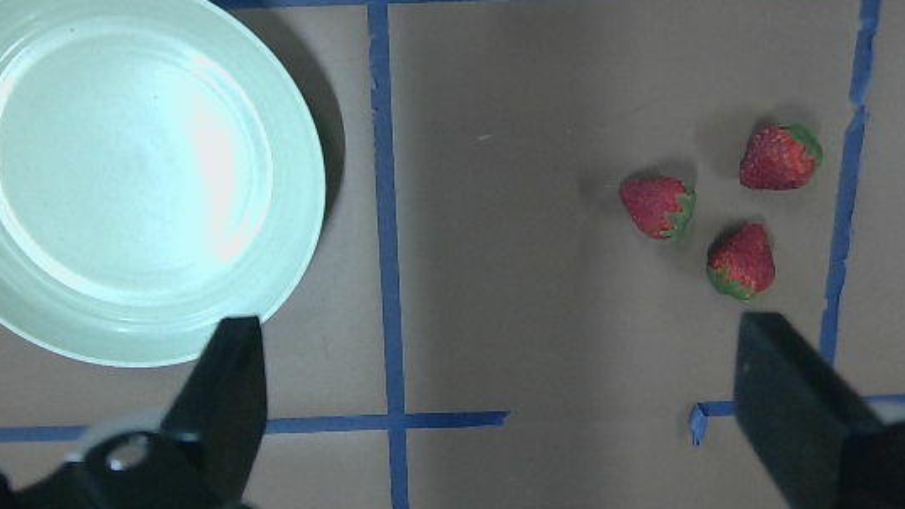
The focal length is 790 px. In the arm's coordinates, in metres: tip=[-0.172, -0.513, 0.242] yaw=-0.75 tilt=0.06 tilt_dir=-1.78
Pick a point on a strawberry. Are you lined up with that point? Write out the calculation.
Strawberry: pixel (782, 157)
Spot straight below the gripper: (461, 101)
Gap right in the picture ~ 0.151 m
Gap up in the picture ~ -0.024 m
Picture right, in the arm's axes = (cos(yaw), sin(yaw)) = (cos(-0.75), sin(-0.75)) = (0.732, -0.682)
Picture up, in the arm's axes = (-sin(yaw), cos(yaw)) = (0.682, 0.732)
Move = gap right * picture right + gap up * picture up = 0.151 * (0.732, -0.682) + (-0.024) * (0.682, 0.732) = (0.094, -0.121) m
Target = tip + move = (-0.172, -0.513) + (0.094, -0.121) = (-0.078, -0.634) m
Length of the move = sqrt(0.094**2 + (-0.121)**2) = 0.153 m
Lined up (within 0.02 m)? 0.153 >= 0.02, so no
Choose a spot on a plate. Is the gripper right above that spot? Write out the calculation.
Plate: pixel (115, 157)
Spot straight below the gripper: (461, 101)
Gap right in the picture ~ -0.173 m
Gap up in the picture ~ -0.024 m
Picture right, in the arm's axes = (cos(yaw), sin(yaw)) = (cos(-0.75), sin(-0.75)) = (0.732, -0.682)
Picture up, in the arm's axes = (-sin(yaw), cos(yaw)) = (0.682, 0.732)
Move = gap right * picture right + gap up * picture up = -0.173 * (0.732, -0.682) + (-0.024) * (0.682, 0.732) = (-0.143, 0.100) m
Target = tip + move = (-0.172, -0.513) + (-0.143, 0.100) = (-0.315, -0.413) m
Length of the move = sqrt((-0.143)**2 + 0.100**2) = 0.174 m
Lined up (within 0.02 m)? 0.174 >= 0.02, so no
